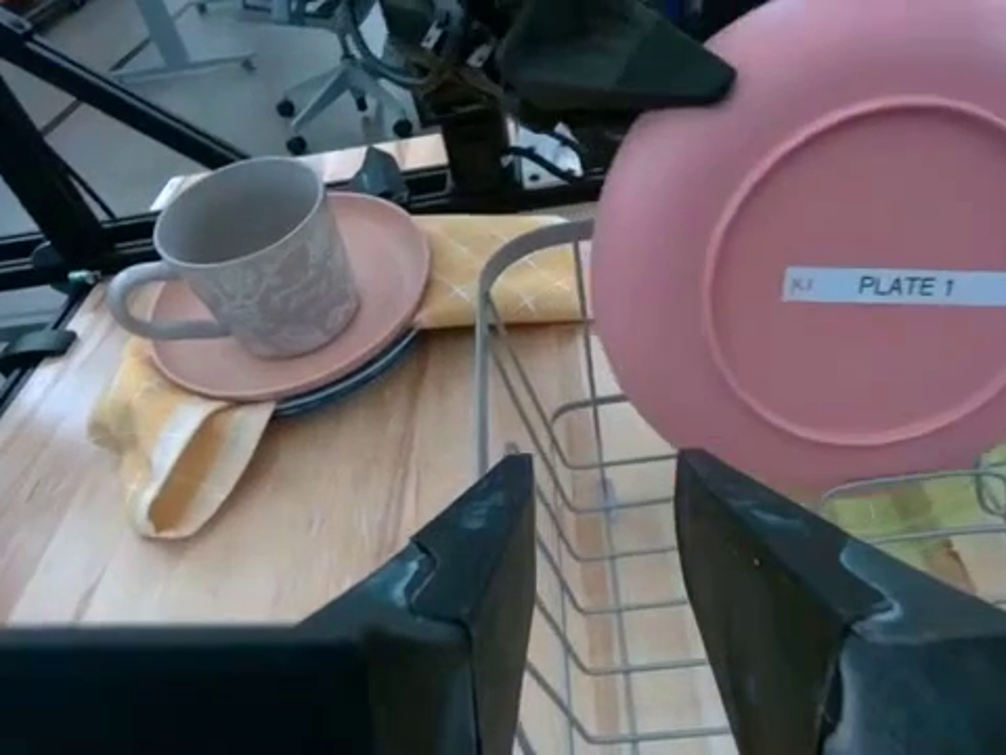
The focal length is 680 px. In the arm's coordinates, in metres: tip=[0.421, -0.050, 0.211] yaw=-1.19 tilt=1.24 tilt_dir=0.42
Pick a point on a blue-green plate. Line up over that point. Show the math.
Blue-green plate: at (346, 389)
Where the gripper would land: below the picture
Error right in the picture: about -0.152 m
Error up in the picture: about 0.252 m
Picture right, in the arm's axes = (cos(yaw), sin(yaw)) = (cos(-1.19), sin(-1.19)) = (0.372, -0.928)
Picture up, in the arm's axes = (-sin(yaw), cos(yaw)) = (0.928, 0.372)
Move = error right * picture right + error up * picture up = -0.152 * (0.372, -0.928) + 0.252 * (0.928, 0.372) = (0.177, 0.235) m
Target = tip + move = (0.421, -0.050) + (0.177, 0.235) = (0.598, 0.185) m
Length of the move = sqrt(0.177^2 + 0.235^2) = 0.294 m
Lined up already (within 0.02 m)? 0.294 >= 0.02, so no
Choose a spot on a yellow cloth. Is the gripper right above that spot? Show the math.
Yellow cloth: at (181, 428)
Where the gripper would land: below the picture
Error right in the picture: about -0.233 m
Error up in the picture: about 0.205 m
Picture right, in the arm's axes = (cos(yaw), sin(yaw)) = (cos(-1.19), sin(-1.19)) = (0.372, -0.928)
Picture up, in the arm's axes = (-sin(yaw), cos(yaw)) = (0.928, 0.372)
Move = error right * picture right + error up * picture up = -0.233 * (0.372, -0.928) + 0.205 * (0.928, 0.372) = (0.104, 0.292) m
Target = tip + move = (0.421, -0.050) + (0.104, 0.292) = (0.525, 0.242) m
Length of the move = sqrt(0.104^2 + 0.292^2) = 0.310 m
Lined up (within 0.02 m)? 0.310 >= 0.02, so no
